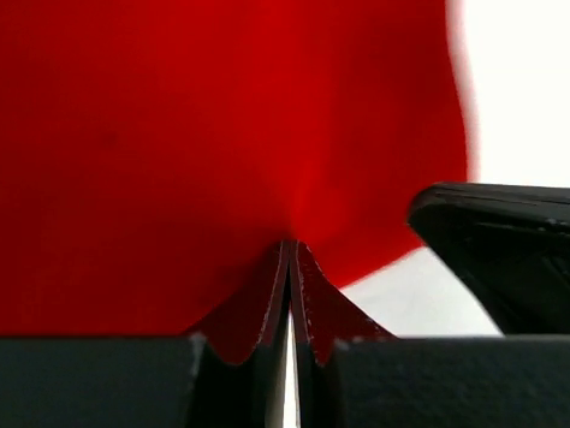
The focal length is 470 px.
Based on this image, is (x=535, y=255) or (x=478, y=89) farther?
(x=478, y=89)

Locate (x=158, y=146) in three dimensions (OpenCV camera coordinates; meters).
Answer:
(-0.041, -0.022, 0.151)

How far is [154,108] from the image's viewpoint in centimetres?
14.9

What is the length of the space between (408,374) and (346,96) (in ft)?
0.508

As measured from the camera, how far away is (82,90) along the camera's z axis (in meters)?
0.140

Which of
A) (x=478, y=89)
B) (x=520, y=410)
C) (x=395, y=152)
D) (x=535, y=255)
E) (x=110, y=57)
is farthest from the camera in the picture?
(x=478, y=89)

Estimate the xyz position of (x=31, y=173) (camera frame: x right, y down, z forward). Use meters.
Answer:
(-0.074, -0.012, 0.139)

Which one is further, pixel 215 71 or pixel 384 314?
pixel 384 314

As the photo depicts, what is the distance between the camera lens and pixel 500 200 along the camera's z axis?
128 mm

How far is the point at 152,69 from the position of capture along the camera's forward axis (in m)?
0.147

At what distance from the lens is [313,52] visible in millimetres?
169

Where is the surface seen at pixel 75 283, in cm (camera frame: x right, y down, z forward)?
(-6.5, 2.1, 14.9)

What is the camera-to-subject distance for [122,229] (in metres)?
0.152

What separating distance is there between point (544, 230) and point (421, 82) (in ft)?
0.310

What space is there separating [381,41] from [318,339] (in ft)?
0.453

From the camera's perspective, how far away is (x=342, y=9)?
0.560 feet

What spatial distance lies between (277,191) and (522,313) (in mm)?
87

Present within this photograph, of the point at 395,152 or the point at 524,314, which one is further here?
the point at 395,152

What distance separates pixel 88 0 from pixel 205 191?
0.067m

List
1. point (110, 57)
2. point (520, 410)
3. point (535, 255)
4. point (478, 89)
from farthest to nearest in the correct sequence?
point (478, 89)
point (110, 57)
point (535, 255)
point (520, 410)

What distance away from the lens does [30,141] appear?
137 mm

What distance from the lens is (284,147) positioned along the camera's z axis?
0.557ft

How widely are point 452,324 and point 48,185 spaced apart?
0.240 m
